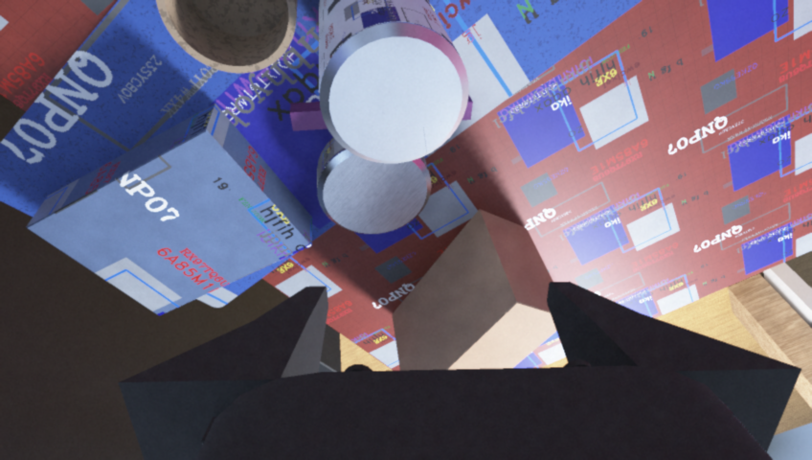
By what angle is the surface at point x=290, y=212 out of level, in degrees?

90°

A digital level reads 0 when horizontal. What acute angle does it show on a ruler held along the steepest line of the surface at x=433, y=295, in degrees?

90°

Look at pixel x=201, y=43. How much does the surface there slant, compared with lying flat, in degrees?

89°

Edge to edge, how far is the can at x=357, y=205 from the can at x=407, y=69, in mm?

41 mm

